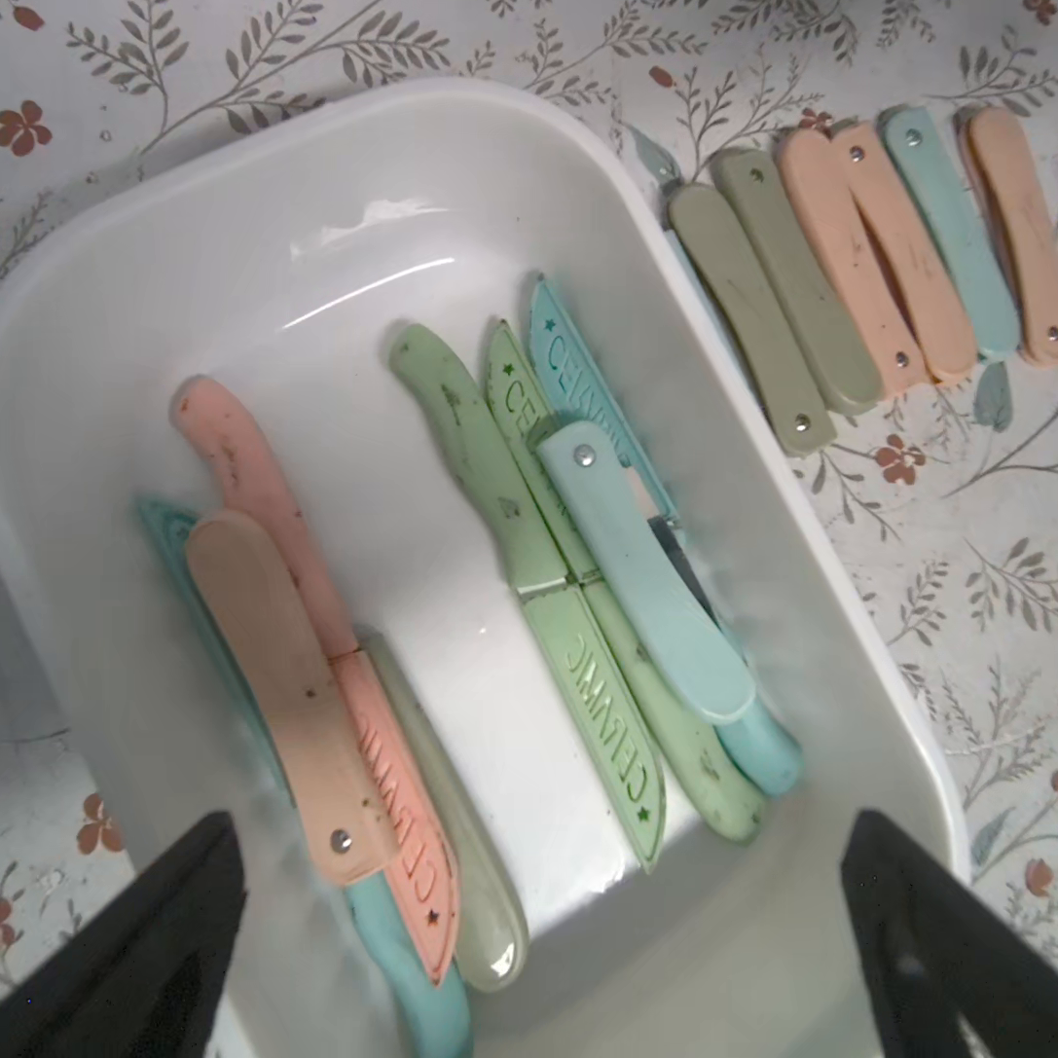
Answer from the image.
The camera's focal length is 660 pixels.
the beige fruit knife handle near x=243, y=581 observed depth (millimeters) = 182
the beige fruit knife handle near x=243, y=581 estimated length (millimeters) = 100
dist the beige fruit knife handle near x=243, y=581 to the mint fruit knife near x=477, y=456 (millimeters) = 75
